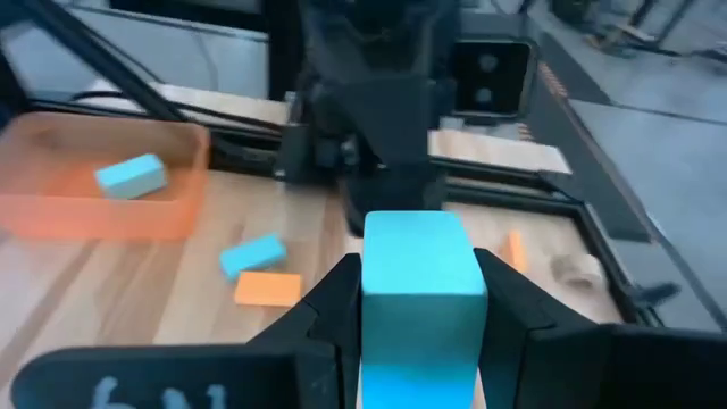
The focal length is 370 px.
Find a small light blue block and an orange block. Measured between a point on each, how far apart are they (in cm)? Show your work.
Small light blue block: at (256, 255), depth ≈ 38.6 cm
Orange block: at (266, 289), depth ≈ 35.9 cm
Offset in the image plane ≈ 3.5 cm
Depth offset = 38.6 − 35.9 = 2.7 cm
Total distance = √(offset in the image plane² + depth offset²) = √(3.5² + 2.7²) = 4.4 cm
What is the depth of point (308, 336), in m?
0.060
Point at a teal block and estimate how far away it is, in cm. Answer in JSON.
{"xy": [423, 282], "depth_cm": 8.7}
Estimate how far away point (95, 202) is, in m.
0.339
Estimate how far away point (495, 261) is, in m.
0.095
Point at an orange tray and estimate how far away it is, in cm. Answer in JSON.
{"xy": [57, 145], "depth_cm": 42.1}
